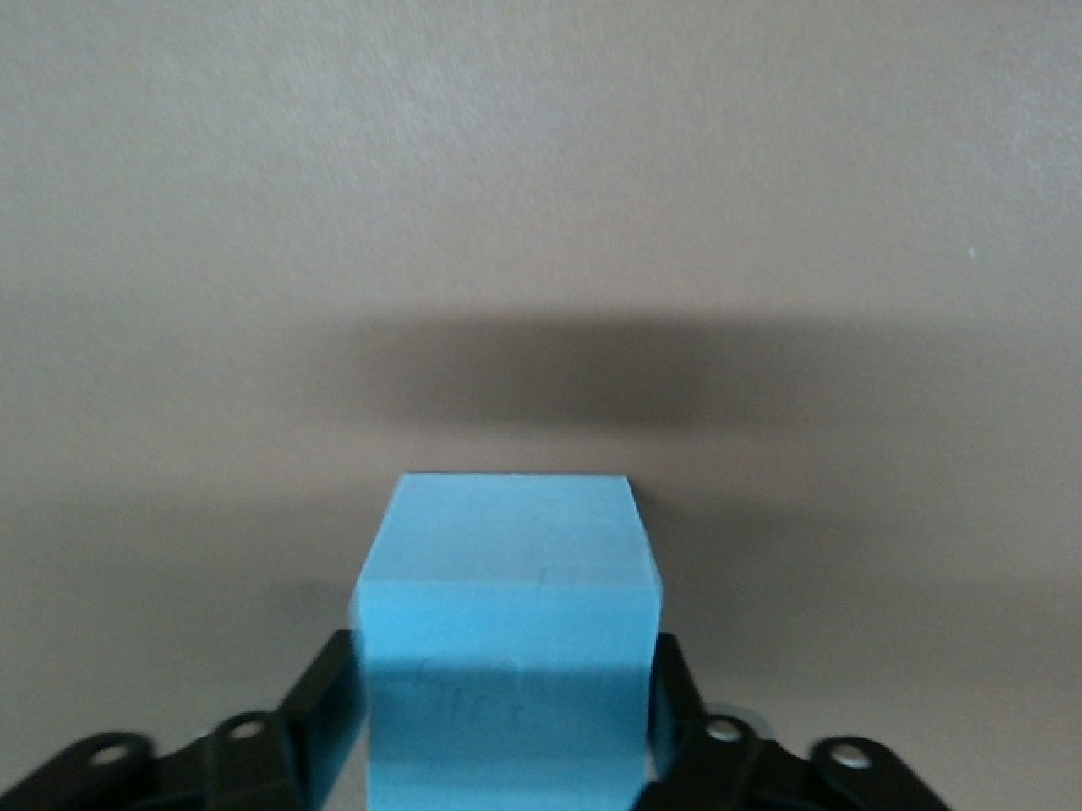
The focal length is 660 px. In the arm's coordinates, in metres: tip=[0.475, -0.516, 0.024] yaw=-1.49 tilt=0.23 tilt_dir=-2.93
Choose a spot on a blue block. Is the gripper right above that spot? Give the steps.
Blue block: pixel (504, 636)
Going straight down, the gripper lands at: (505, 660)
Offset right in the picture ~ 0.002 m
Offset up in the picture ~ 0.026 m
Picture right, in the arm's axes = (cos(yaw), sin(yaw)) = (cos(-1.49), sin(-1.49)) = (0.081, -0.997)
Picture up, in the arm's axes = (-sin(yaw), cos(yaw)) = (0.997, 0.081)
Move = offset right * picture right + offset up * picture up = 0.002 * (0.081, -0.997) + 0.026 * (0.997, 0.081) = (0.026, 0.000) m
New position = tip + move = (0.475, -0.516) + (0.026, 0.000) = (0.501, -0.516) m
Distance to move = sqrt(0.026**2 + 0.000**2) = 0.026 m
Lined up (within 0.02 m)? 0.026 >= 0.02, so no
